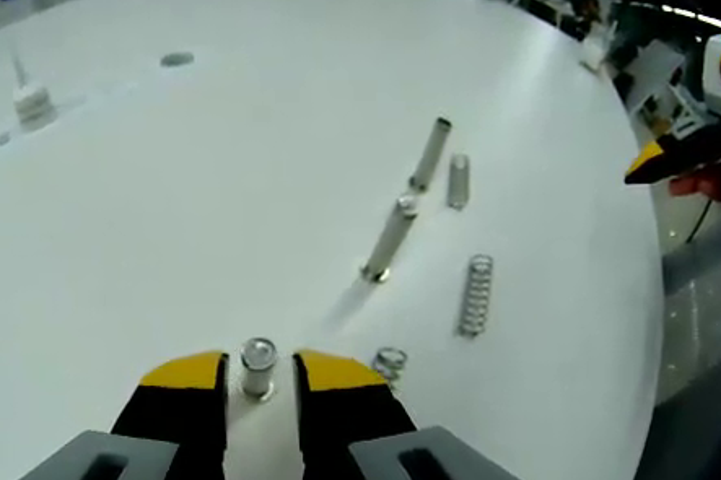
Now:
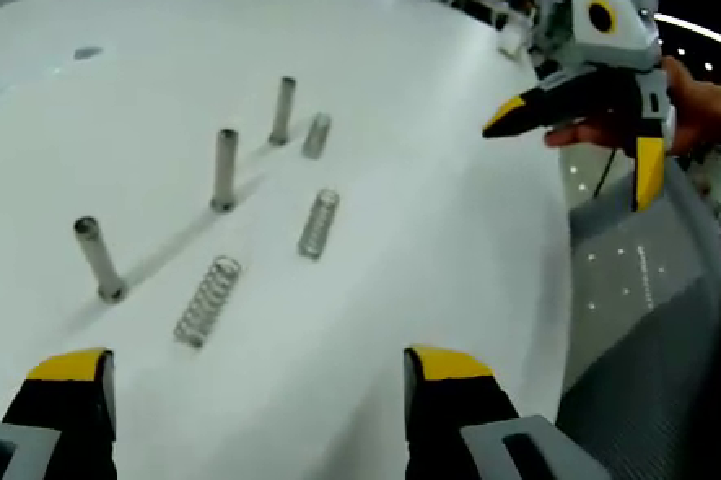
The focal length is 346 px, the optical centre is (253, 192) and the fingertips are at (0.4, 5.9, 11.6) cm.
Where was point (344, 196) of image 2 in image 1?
[496, 258]
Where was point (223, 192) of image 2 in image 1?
[379, 262]
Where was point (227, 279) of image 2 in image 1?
[394, 371]
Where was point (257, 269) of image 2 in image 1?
[421, 355]
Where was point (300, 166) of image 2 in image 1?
[445, 219]
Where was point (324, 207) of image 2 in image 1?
[478, 274]
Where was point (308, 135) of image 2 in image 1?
[449, 180]
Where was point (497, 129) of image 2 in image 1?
[636, 176]
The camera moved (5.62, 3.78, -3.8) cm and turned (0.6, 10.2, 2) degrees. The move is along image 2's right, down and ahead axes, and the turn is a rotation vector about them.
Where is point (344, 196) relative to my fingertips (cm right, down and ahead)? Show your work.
Same point in image 1: (496, 258)
Lens distortion: too large to triangulate
Depth by eye ≈ 25.2 cm
Right of the camera ≈ 6.8 cm
Down from the camera ≈ 0.3 cm
Offset = (right, down, depth) − fingertips = (6.8, 0.3, 25.2) − (0.4, 5.9, 11.6) = (6.4, -5.6, 13.6) cm
Between the fingers? no
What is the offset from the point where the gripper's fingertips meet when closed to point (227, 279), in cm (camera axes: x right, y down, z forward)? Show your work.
Same point in image 1: (394, 371)
Lens distortion: too large to triangulate
Depth by eye ≈ 19.1 cm
Right of the camera = (x − centre x) × depth ÷ focal length = (227 − 253) × 19.1 ÷ 346 = -1.4 cm
Down from the camera = (y − centre y) × depth ÷ focal length = (279 − 192) × 19.1 ÷ 346 = 4.8 cm
Offset = (right, down, depth) − fingertips = (-1.4, 4.8, 19.1) − (0.4, 5.9, 11.6) = (-1.8, -1.1, 7.5) cm
Between the fingers? no
